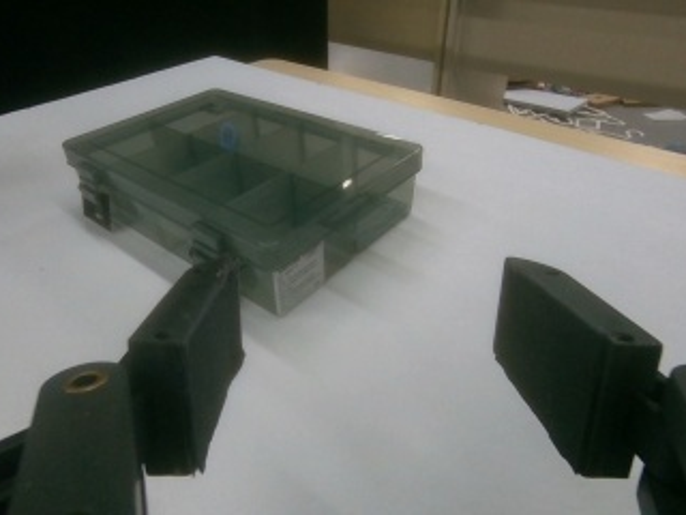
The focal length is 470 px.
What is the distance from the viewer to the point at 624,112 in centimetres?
216.2

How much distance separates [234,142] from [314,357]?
194mm

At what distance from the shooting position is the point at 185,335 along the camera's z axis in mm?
69

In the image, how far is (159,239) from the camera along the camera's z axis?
282 mm

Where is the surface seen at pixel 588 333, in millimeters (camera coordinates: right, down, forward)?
(38, 12, 74)

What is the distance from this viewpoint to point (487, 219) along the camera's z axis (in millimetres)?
303

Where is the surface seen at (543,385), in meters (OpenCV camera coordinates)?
(0.036, 0.023, 0.085)

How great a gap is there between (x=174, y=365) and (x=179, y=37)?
1142 mm

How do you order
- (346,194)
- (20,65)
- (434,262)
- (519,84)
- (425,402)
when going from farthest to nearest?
(519,84), (20,65), (434,262), (346,194), (425,402)

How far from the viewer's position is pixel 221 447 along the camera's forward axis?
0.178 metres

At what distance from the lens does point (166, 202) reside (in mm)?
246

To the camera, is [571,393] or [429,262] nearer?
[571,393]

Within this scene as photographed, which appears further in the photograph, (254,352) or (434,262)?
(434,262)

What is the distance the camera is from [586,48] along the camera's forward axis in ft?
4.721

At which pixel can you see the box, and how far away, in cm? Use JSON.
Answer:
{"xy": [243, 177], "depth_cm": 29.7}

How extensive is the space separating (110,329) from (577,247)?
0.262 m

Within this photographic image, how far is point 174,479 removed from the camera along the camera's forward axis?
0.168 meters

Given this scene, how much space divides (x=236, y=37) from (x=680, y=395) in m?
1.290
